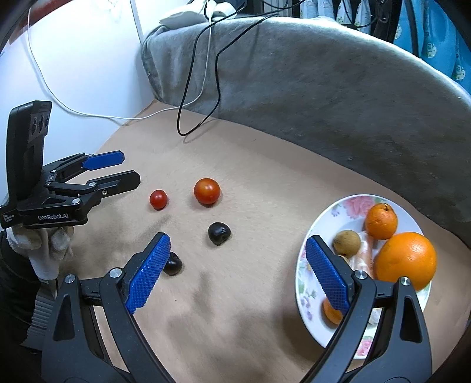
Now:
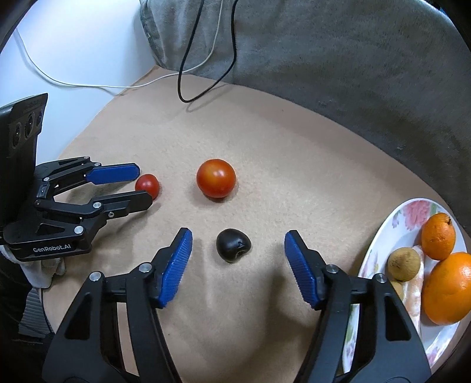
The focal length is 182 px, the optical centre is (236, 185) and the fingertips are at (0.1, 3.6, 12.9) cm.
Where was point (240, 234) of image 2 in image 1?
[223, 225]
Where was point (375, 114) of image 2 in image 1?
[325, 135]
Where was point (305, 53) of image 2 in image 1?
[269, 95]
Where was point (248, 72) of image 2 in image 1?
[230, 110]
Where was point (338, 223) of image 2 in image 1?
[293, 216]
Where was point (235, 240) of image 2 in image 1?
[219, 228]
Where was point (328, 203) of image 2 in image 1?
[285, 203]
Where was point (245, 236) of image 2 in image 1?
[227, 227]
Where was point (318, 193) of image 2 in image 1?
[277, 197]
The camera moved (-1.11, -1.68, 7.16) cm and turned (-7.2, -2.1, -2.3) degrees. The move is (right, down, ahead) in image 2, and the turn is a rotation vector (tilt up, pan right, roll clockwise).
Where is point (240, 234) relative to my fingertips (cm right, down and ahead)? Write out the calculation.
Match in image 1: (223, 225)
Lens distortion: small
With the camera's turn undone = (223, 225) rotated by (7.2, 2.1, 2.3) degrees = (229, 201)
Parallax in y = 201 − 234 = -33 px
Pixels from centre = 201 − 185 = 16 px
Depth = (focal length × move down − pixels from centre × move ahead) / parallax = (182 × (-1.68) − 16 × 7.16) / (-33) = (-305.76 − 114.56) / (-33) = -420.32 / (-33) = 12.7 cm
Right of the camera = (x − centre x) × depth / focal length = (240 − 236) × 12.7 / 182 = 0.3 cm
Down from the camera = (y − centre y) × depth / focal length = (234 − 185) × 12.7 / 182 = 3.4 cm
From the fingertips = (right, down, depth) − fingertips = (0.3, 3.4, 12.7) − (0.1, 3.6, 12.9) = (0.2, -0.2, -0.2) cm
Between the fingers? yes
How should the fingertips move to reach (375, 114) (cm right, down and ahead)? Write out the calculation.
Match in image 1: (325, 135)
Lens distortion: too large to triangulate
Depth by eye ≈ 13.8 cm
Right of the camera ≈ 14.7 cm
Down from the camera ≈ -7.5 cm
From the fingertips = (right, down, depth) − fingertips = (14.7, -7.5, 13.8) − (0.1, 3.6, 12.9) = (14.6, -11.1, 0.9) cm
Between the fingers? no
